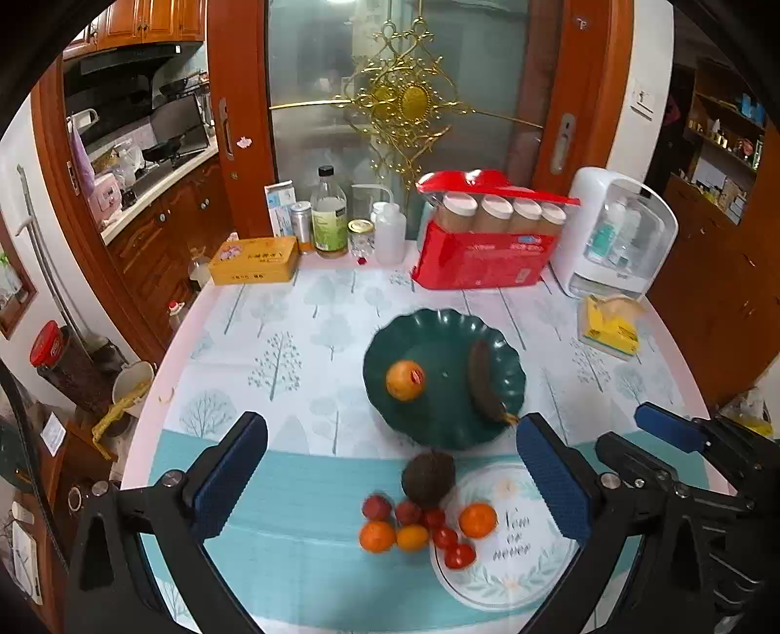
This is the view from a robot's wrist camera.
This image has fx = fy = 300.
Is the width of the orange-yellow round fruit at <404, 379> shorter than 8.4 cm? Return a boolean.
true

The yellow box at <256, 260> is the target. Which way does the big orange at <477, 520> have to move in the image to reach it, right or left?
left

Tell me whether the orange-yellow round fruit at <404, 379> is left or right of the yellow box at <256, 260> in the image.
right

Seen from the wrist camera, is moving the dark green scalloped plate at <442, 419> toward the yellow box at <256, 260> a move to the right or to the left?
left

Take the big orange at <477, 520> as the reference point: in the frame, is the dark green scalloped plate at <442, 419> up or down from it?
up

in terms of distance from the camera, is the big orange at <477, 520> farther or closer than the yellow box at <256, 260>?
closer

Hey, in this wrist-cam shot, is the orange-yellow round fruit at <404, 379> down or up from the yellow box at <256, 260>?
down

